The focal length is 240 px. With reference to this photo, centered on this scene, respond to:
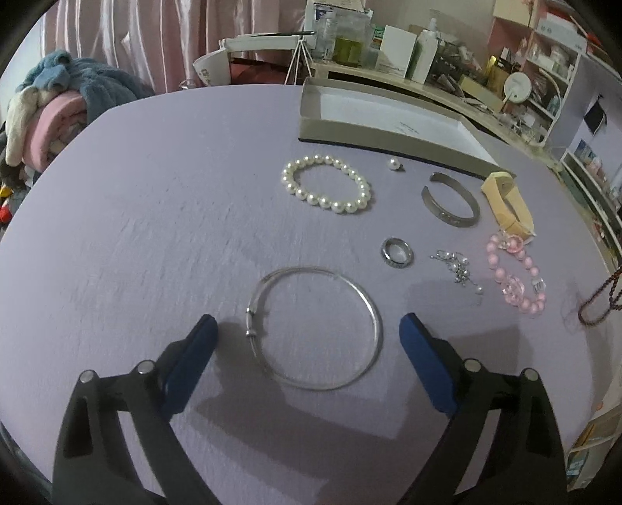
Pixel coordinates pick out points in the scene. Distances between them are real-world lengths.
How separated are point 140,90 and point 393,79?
1020mm

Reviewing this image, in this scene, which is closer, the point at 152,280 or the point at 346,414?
the point at 346,414

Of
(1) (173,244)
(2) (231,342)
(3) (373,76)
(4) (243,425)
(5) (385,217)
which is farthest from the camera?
(3) (373,76)

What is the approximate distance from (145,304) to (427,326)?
0.169m

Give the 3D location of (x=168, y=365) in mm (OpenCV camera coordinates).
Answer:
(-50, 39, 67)

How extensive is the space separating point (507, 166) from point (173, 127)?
530mm

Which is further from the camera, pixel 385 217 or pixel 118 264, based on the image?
pixel 385 217

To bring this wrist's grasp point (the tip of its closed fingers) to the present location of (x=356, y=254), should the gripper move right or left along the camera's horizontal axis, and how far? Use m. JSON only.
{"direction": "right", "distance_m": 0.030}

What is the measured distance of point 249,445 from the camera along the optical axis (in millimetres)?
83

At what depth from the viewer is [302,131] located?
21.2 cm

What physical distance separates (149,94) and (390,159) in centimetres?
112.7

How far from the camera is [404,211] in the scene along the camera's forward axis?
0.179 metres

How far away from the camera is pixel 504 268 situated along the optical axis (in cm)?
15.9

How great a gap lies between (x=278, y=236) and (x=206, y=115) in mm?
229

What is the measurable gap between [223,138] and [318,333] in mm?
213

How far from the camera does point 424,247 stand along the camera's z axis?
160 mm

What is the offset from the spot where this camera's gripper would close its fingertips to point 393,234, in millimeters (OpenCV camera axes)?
(60, -49, 34)

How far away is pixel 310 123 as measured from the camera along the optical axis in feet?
0.670

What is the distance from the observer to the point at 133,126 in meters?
0.246

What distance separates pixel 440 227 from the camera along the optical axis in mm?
175

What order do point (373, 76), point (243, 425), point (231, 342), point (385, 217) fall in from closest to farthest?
1. point (243, 425)
2. point (231, 342)
3. point (385, 217)
4. point (373, 76)

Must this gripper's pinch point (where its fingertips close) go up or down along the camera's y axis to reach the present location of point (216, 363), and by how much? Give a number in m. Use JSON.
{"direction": "down", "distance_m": 0.020}

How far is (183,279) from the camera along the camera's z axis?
128 millimetres

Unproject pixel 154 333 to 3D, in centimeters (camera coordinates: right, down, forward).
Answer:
(-8.6, 4.4, 10.7)

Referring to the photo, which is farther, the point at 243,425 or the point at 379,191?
the point at 379,191

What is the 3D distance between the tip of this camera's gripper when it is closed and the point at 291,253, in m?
0.040

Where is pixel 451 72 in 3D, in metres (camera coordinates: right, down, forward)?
(0.610, -0.784, 0.669)
